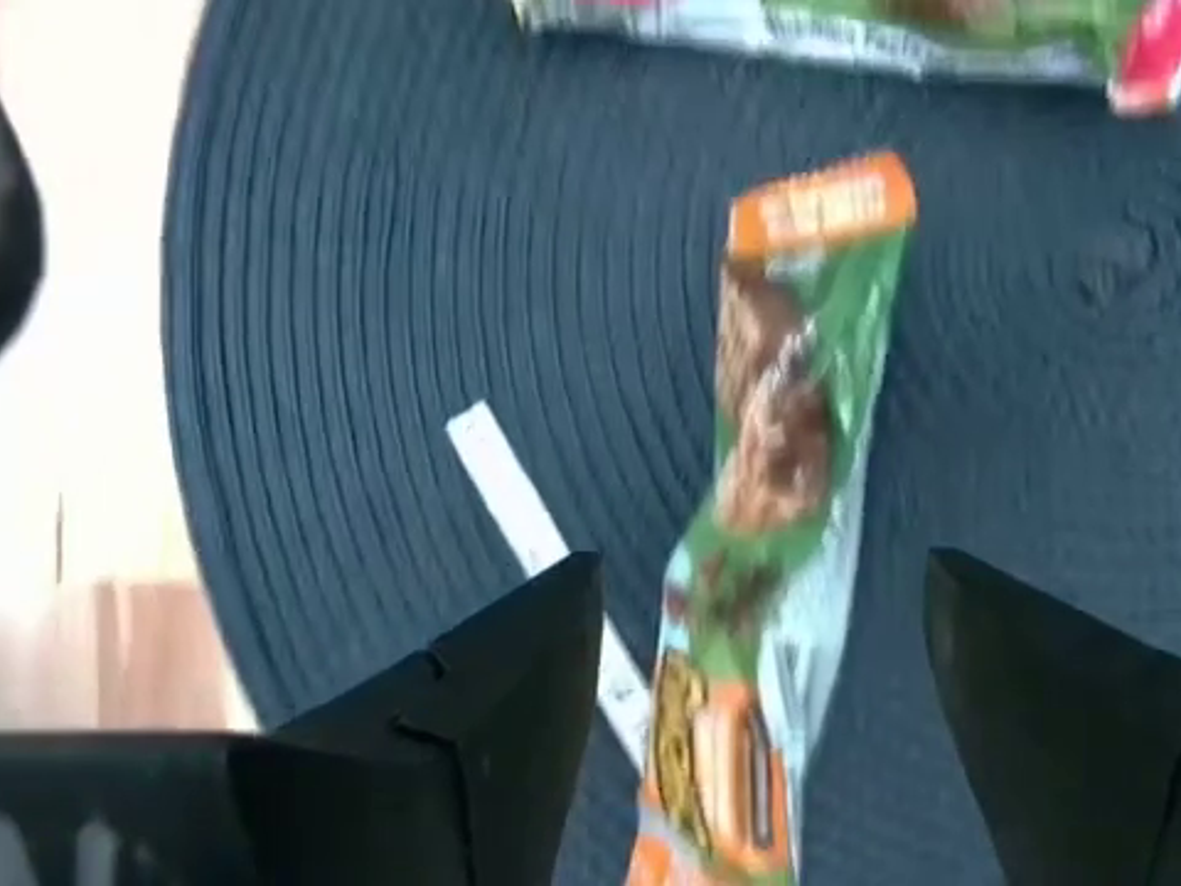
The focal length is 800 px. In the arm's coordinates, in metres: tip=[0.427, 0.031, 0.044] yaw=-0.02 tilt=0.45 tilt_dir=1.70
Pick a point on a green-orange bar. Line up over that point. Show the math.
Green-orange bar: at (761, 493)
Spot straight below the gripper: (766, 580)
Gap right in the image ~ -0.001 m
Gap up in the image ~ 0.014 m
Image right, in the arm's axes = (cos(yaw), sin(yaw)) = (cos(-0.02), sin(-0.02)) = (1.000, -0.020)
Image up, in the arm's axes = (-sin(yaw), cos(yaw)) = (0.020, 1.000)
Move = gap right * image right + gap up * image up = -0.001 * (1.000, -0.020) + 0.014 * (0.020, 1.000) = (-0.001, 0.014) m
New position = tip + move = (0.427, 0.031) + (-0.001, 0.014) = (0.426, 0.045) m
Distance to move = sqrt((-0.001)**2 + 0.014**2) = 0.014 m
Already lined up (within 0.02 m)? 0.014 < 0.02, so yes
